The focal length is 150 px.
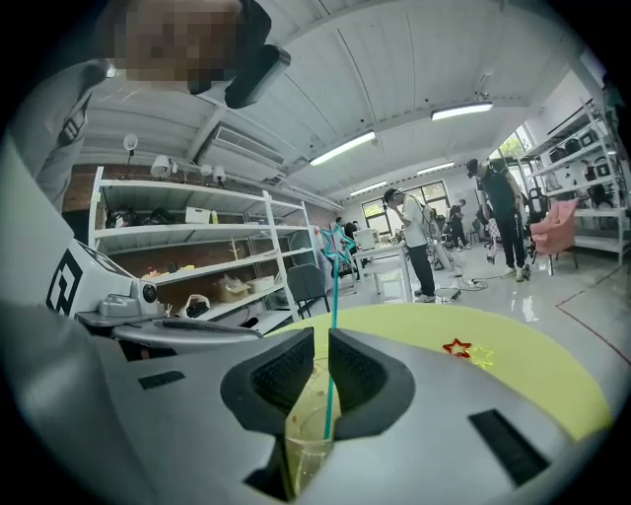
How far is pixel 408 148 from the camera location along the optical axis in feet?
9.83

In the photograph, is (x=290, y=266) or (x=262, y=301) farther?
(x=290, y=266)

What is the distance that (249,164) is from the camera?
2.21 m

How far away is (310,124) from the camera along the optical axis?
79.46 inches

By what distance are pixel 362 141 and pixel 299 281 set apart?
8.175 ft

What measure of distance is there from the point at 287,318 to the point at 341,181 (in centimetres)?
429.5

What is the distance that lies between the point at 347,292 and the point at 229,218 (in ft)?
8.82

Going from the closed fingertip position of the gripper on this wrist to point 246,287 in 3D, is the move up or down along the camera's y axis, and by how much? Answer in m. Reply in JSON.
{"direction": "down", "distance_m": 0.345}

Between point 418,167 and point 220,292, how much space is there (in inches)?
230.04

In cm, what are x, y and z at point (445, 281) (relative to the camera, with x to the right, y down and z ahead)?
(212.7, 48.1, 203.4)

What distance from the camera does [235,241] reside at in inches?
90.29

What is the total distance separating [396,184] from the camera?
199.44 inches

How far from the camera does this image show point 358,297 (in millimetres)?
2654

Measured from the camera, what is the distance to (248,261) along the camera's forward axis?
175.3 centimetres

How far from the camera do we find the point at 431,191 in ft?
14.96

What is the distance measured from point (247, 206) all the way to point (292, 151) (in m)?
1.47

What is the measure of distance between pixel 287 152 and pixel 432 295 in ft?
11.34

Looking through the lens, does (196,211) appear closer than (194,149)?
Yes

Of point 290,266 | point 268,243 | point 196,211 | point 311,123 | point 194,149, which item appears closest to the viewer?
point 196,211

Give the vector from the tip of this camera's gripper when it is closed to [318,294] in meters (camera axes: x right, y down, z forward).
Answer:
(0.013, 0.458, 1.687)

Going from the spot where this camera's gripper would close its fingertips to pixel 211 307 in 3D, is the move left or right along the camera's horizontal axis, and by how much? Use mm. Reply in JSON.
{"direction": "left", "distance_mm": 1223}

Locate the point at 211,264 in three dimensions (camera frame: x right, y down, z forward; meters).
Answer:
(-1.564, 0.173, 1.902)

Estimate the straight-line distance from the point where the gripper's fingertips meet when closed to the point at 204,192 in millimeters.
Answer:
1986

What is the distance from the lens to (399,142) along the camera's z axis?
2758 millimetres

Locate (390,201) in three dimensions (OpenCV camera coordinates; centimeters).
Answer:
(91.5, -64.8, 171.7)

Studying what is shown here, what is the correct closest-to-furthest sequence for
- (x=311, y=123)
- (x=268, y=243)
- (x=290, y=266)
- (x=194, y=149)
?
(x=194, y=149) < (x=311, y=123) < (x=268, y=243) < (x=290, y=266)
